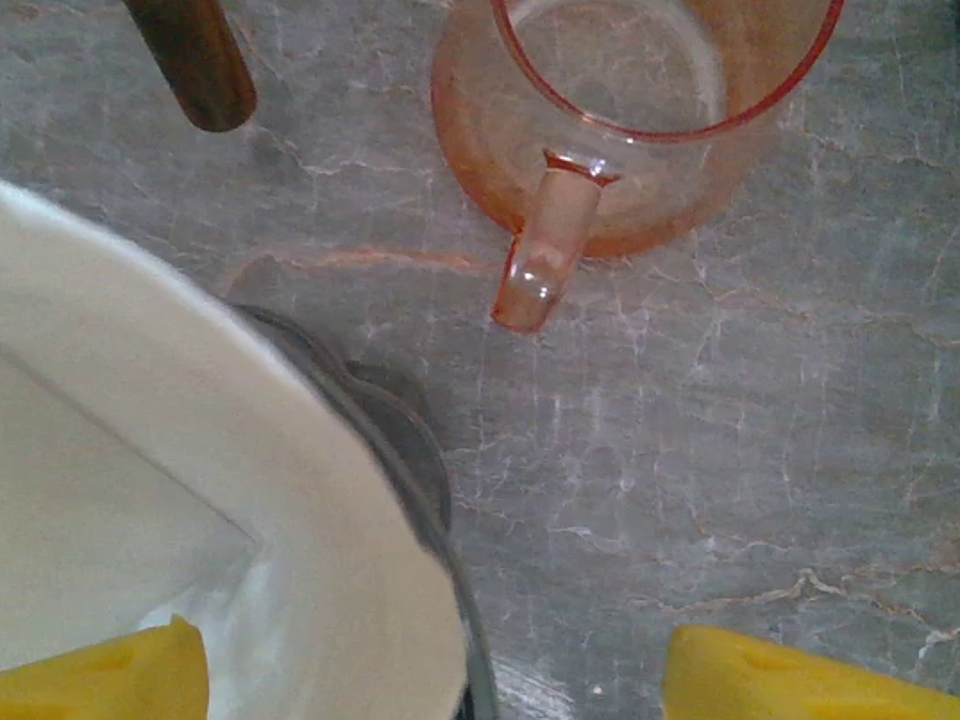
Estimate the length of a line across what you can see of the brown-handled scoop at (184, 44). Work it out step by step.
True span: about 2.1 cm
Edges: (155, 60), (226, 22)
Span in the image = sqrt((226 - 155)^2 + (60 - 22)^2) = 81 px
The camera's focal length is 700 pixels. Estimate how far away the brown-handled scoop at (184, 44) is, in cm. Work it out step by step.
Depth = focal length * true span / span in the image = 700 * 2.1 / 81 = 18.1 cm
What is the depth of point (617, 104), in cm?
22.9
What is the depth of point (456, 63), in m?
0.23
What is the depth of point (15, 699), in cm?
7.0
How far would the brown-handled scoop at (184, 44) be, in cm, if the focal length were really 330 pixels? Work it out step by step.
Depth = focal length * true span / span in the image = 330 * 2.1 / 81 = 8.6 cm
